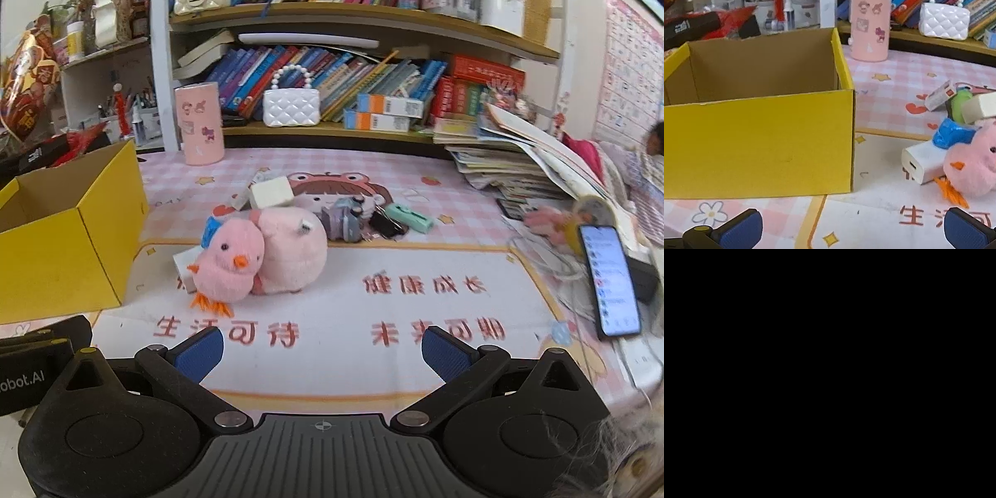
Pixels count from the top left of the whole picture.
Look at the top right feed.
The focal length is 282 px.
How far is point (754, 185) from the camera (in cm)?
26.6
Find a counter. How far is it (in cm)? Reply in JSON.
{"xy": [882, 72], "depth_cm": 54.9}
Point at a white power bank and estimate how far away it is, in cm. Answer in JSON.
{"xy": [922, 162], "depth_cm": 29.3}
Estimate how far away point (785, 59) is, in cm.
41.4
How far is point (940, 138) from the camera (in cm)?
30.6
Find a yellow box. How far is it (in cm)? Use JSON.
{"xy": [740, 143], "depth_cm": 23.5}
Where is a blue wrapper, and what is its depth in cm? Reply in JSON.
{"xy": [951, 134], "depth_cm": 29.4}
